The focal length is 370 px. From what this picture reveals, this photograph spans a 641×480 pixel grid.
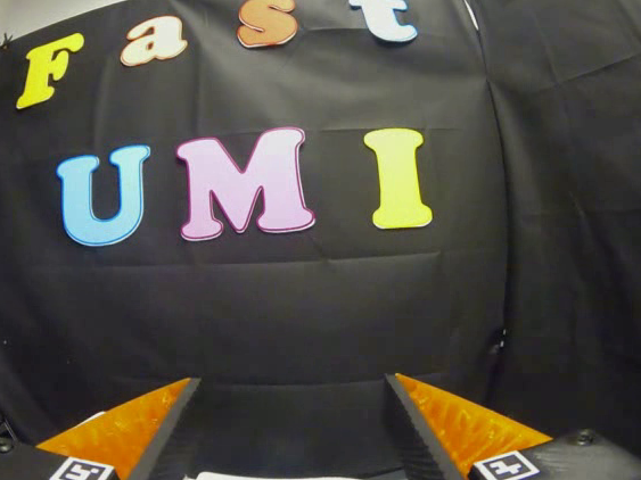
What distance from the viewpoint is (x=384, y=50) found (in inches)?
40.34

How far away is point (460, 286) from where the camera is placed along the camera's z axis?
0.96 meters

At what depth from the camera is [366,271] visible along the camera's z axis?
95.3 cm

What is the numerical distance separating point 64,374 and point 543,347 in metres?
1.43

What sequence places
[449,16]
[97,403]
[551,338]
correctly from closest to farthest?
[551,338] < [97,403] < [449,16]

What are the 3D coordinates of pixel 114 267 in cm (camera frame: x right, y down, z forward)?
(-58.4, 9.4, 94.5)

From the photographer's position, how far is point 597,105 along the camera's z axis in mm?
631

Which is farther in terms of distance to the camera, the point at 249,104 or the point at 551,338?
the point at 249,104

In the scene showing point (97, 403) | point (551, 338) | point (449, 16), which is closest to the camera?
point (551, 338)

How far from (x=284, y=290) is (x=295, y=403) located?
0.37 meters

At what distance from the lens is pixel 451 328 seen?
962mm

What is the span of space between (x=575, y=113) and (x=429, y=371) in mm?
871

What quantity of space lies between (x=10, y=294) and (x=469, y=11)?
1.97 meters

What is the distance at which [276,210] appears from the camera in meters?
0.97

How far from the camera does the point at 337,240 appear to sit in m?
0.96

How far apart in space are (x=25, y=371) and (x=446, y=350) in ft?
4.55

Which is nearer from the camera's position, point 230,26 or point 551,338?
point 551,338

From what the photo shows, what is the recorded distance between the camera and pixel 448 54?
3.344 feet

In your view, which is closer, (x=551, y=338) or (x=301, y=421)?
(x=551, y=338)

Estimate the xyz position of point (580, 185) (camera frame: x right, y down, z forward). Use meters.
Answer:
(0.624, -0.143, 0.727)

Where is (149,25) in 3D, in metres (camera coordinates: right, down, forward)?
(-0.595, -0.882, 1.017)

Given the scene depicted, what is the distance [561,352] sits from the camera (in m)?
0.76

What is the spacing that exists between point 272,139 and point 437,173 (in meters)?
0.47
